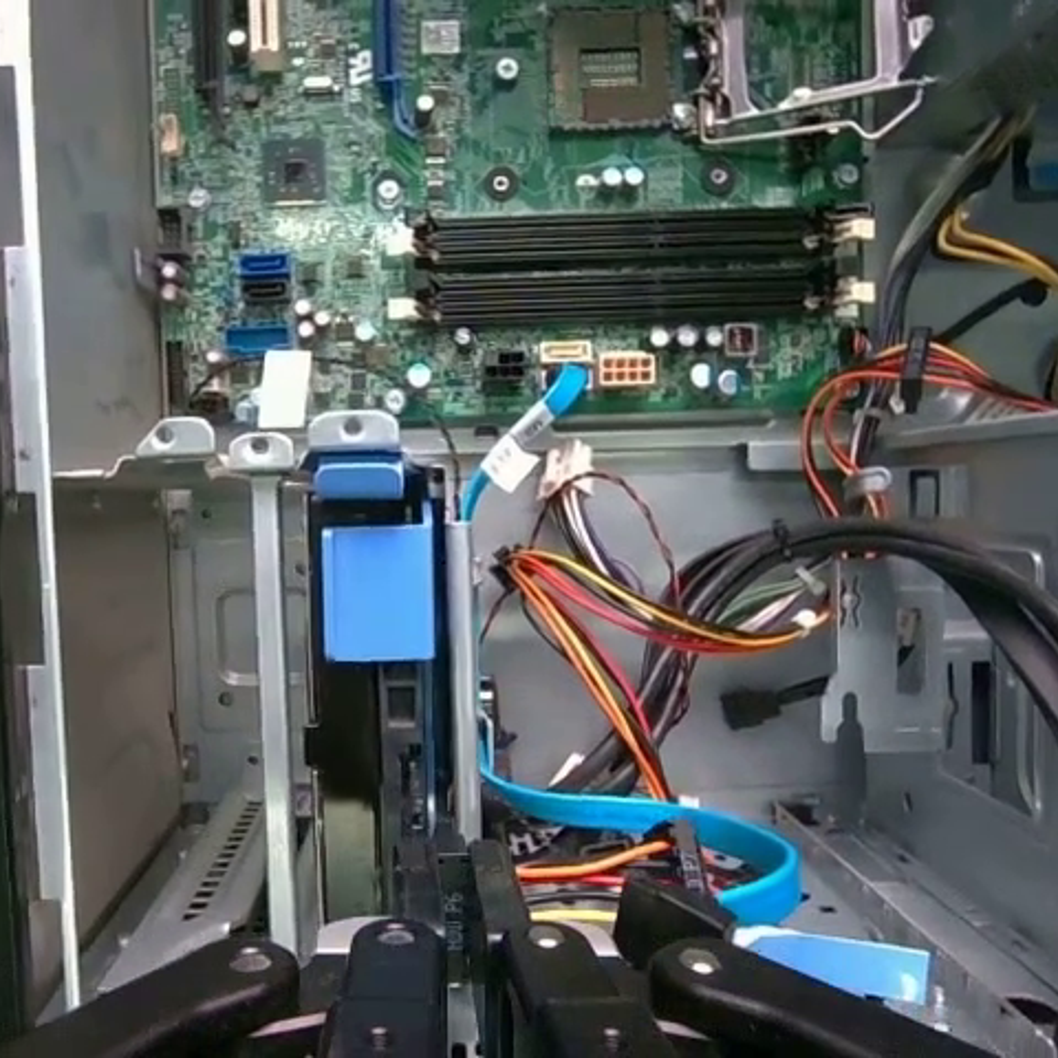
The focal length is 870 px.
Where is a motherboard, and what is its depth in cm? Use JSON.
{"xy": [457, 199], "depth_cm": 30.2}
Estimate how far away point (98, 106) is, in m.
0.260
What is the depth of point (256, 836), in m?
0.274
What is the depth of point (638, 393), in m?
0.304
